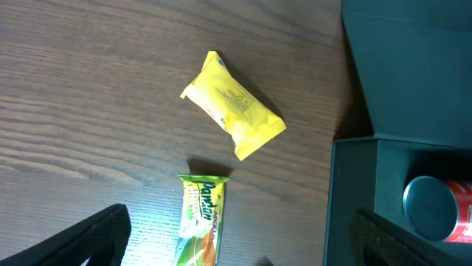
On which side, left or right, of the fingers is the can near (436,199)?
Right
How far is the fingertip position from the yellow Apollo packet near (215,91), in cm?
17.8 cm
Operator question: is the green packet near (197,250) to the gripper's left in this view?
Yes
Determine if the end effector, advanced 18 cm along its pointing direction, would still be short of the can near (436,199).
No
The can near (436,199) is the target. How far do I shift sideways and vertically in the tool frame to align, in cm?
20.7 cm right, 9.7 cm down
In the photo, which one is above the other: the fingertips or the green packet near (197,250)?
The fingertips
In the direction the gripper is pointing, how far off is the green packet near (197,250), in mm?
101 mm
